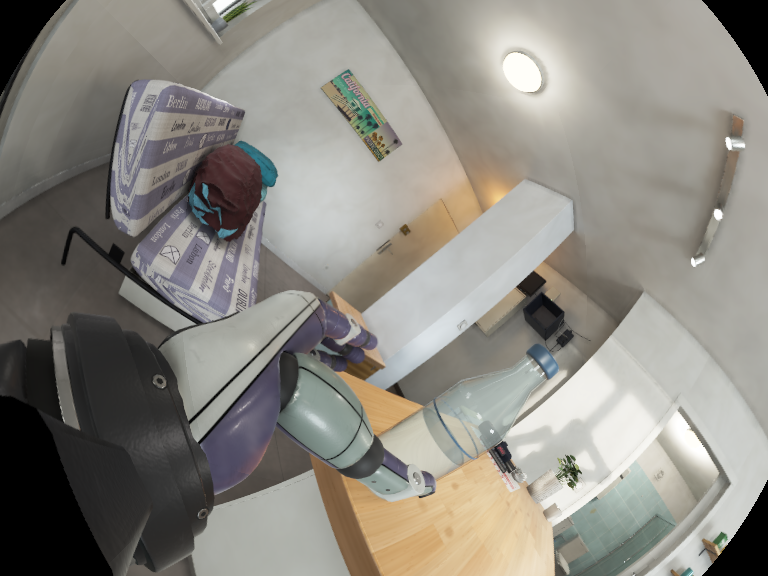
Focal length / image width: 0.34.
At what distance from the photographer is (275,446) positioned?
3.543 feet

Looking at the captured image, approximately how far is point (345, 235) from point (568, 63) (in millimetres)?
2835

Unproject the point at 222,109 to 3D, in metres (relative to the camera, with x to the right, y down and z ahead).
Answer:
(-0.970, -1.072, 1.077)

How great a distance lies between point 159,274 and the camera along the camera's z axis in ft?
2.425

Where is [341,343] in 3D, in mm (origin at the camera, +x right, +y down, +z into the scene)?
(-28, 36, 165)

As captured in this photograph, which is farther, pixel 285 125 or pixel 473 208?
pixel 473 208

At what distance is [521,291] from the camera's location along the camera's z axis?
9.024 feet

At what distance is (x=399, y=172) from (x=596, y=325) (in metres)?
2.870

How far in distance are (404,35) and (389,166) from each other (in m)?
1.531

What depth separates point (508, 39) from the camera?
0.948 m

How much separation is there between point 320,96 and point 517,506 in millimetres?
3193

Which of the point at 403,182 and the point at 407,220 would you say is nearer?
the point at 403,182

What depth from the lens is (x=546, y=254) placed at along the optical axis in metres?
1.931

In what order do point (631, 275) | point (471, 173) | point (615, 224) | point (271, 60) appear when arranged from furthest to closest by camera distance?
point (471, 173)
point (271, 60)
point (631, 275)
point (615, 224)

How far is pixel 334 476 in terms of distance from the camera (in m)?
0.204

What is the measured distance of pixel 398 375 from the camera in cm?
209.5

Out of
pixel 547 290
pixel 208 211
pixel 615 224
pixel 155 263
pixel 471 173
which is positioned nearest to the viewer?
pixel 155 263

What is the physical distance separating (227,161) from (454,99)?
2.127m

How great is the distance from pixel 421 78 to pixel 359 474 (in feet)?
10.174

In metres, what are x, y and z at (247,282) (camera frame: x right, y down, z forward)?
(-0.709, -0.029, 1.216)

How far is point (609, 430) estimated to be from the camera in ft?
3.585

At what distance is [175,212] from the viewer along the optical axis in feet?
3.212

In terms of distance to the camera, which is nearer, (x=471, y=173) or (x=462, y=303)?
(x=462, y=303)
